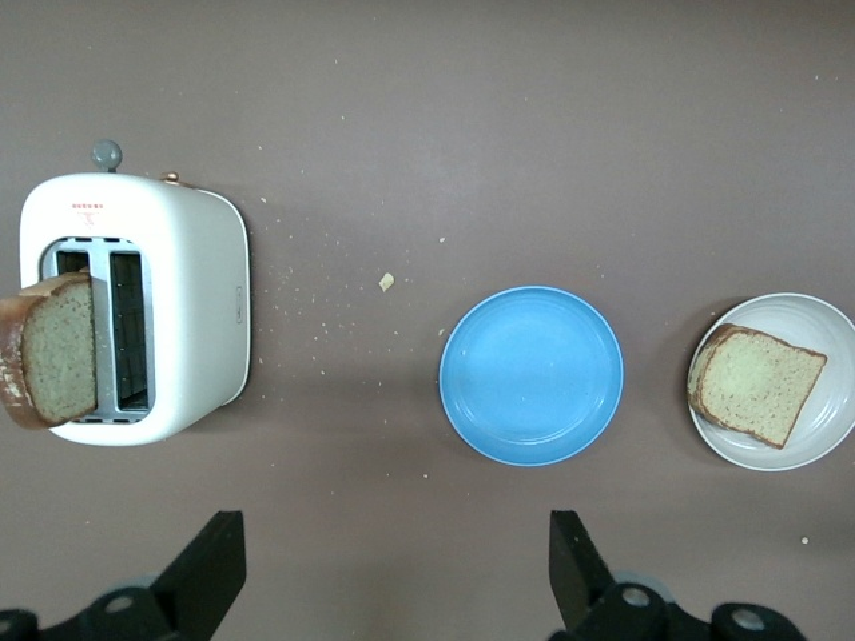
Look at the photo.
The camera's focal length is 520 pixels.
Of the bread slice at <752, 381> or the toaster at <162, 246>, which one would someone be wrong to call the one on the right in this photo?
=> The toaster.
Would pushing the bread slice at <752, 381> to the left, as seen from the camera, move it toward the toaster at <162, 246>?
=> Yes.
